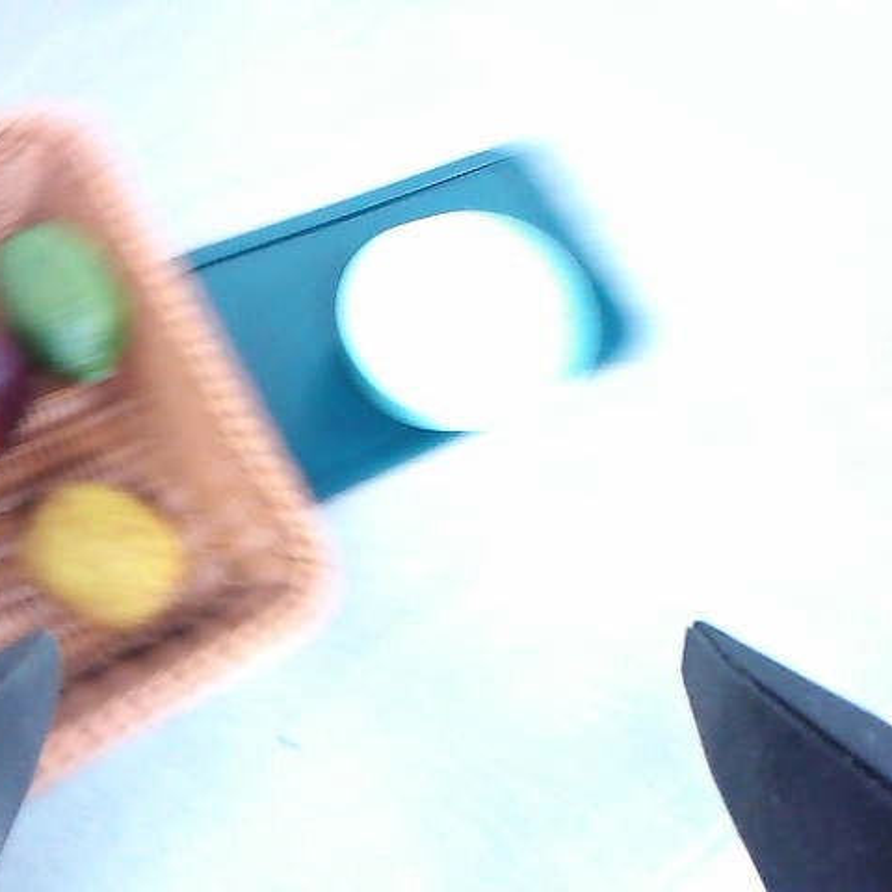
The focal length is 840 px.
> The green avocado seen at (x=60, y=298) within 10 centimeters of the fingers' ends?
no
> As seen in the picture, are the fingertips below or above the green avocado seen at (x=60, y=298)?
below
